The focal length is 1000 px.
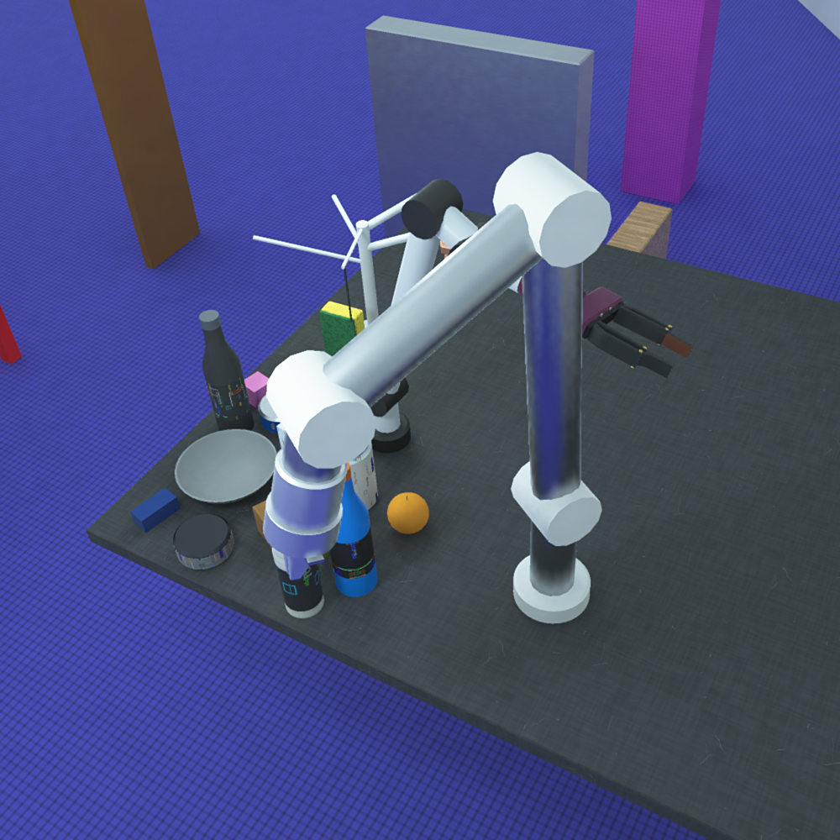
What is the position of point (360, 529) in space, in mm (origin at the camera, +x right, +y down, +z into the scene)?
(-78, 145, 1323)

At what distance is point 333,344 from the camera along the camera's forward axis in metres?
1.68

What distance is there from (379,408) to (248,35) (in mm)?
3736

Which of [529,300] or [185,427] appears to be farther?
[185,427]

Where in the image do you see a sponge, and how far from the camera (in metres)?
(339, 326), 1.642 metres

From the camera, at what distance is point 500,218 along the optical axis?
949mm

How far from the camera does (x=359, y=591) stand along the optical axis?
55.15 inches

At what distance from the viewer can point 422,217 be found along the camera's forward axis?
125.1 cm

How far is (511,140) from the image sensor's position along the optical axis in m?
2.81

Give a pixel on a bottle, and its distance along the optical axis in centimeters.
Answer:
(354, 546), 133.6 centimeters

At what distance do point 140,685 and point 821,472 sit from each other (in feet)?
4.70

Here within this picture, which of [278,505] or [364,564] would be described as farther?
[364,564]

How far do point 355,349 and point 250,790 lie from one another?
1.29 metres

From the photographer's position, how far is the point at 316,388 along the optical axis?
36.72 inches

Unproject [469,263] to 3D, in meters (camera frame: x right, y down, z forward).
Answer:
(0.046, -0.147, 0.940)

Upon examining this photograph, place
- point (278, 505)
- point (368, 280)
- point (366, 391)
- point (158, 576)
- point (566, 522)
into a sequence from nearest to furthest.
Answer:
point (366, 391)
point (278, 505)
point (566, 522)
point (368, 280)
point (158, 576)

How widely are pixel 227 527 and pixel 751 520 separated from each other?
0.77 metres

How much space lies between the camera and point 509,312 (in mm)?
1876

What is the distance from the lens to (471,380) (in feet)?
5.70
